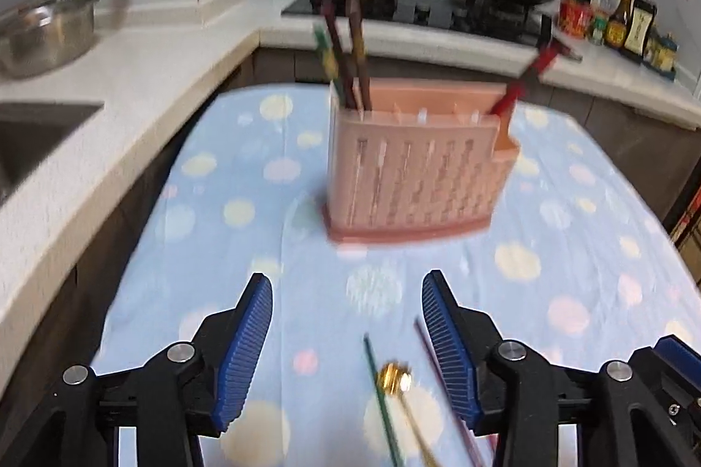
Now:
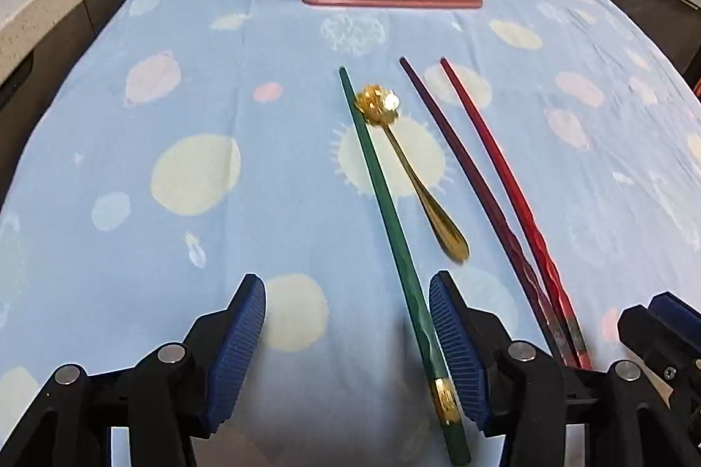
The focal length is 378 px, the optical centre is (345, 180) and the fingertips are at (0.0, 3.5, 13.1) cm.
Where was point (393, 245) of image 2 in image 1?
out of view
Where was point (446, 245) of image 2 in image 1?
out of view
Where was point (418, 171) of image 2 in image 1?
[423, 433]
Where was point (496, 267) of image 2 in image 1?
out of view
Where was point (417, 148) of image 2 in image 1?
[423, 412]
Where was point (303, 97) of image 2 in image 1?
[334, 366]
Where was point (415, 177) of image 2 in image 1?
[420, 438]
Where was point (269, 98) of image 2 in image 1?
[307, 368]
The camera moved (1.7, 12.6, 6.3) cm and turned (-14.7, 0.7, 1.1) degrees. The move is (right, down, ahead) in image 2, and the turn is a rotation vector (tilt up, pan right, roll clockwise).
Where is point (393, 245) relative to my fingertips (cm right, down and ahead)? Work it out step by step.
In image 1: out of view, so can't triangulate
Depth by eye ≈ 17.6 cm
Right of the camera = (x - centre x) * depth / focal length = (393 - 345) * 17.6 / 378 = 2.2 cm
Down from the camera = (y - centre y) * depth / focal length = (245 - 180) * 17.6 / 378 = 3.0 cm
From the fingertips = (right, down, depth) - fingertips = (2.2, 3.0, 17.6) - (0.0, 3.5, 13.1) = (2.2, -0.5, 4.5) cm
Would closing now pinch that exact spot? no
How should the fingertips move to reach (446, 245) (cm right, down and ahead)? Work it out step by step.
In image 1: out of view, so can't triangulate
Depth by eye ≈ 17.6 cm
Right of the camera ≈ 4.9 cm
Down from the camera ≈ 3.2 cm
From the fingertips = (right, down, depth) - fingertips = (4.9, 3.2, 17.6) - (0.0, 3.5, 13.1) = (4.9, -0.3, 4.5) cm
Would closing now pinch that exact spot? no
